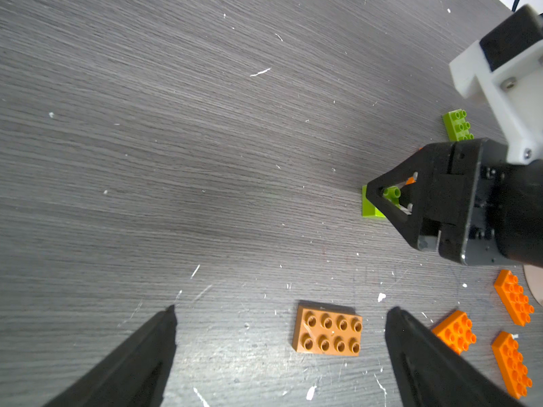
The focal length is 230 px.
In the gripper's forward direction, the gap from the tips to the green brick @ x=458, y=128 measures 10 in.
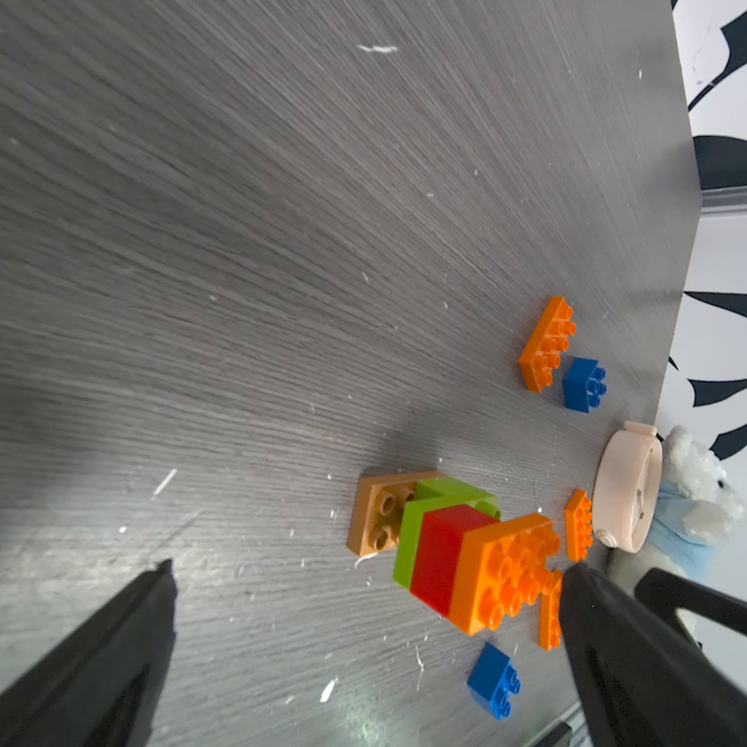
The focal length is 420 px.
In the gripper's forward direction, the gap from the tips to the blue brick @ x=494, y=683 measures 4 in.
